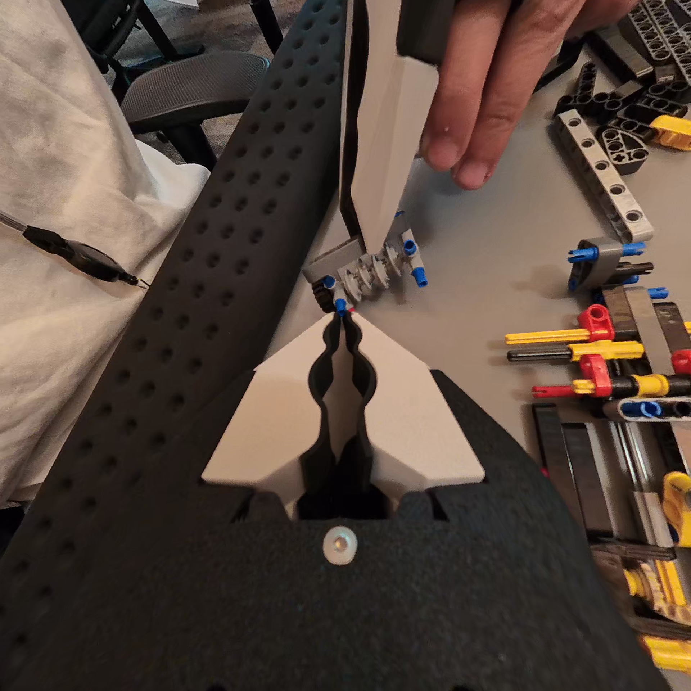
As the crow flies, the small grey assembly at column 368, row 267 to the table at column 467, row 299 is 0.054 metres.
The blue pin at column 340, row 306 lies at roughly 0.142 metres from the camera.
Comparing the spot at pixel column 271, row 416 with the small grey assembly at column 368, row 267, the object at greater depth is the small grey assembly at column 368, row 267.
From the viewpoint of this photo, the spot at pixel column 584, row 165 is 0.148 metres away.
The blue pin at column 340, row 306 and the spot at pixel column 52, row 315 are 0.191 metres apart.
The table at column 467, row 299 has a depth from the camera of 0.150 metres.
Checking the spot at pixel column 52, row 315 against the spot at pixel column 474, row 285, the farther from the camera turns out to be the spot at pixel column 52, row 315.
